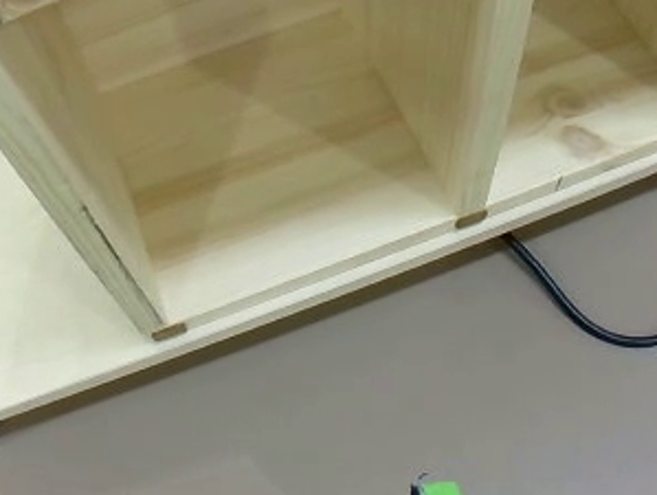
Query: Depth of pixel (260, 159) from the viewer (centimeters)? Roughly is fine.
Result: Approx. 49 cm.
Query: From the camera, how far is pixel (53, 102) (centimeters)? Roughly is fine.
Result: Approx. 32 cm.
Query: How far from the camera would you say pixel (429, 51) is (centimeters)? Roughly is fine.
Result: Approx. 42 cm.
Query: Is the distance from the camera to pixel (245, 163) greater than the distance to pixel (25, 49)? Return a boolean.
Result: True
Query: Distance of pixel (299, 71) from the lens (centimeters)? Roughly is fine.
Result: Approx. 52 cm.
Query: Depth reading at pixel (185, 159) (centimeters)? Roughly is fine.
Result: Approx. 50 cm.
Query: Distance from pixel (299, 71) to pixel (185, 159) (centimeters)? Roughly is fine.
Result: Approx. 10 cm.
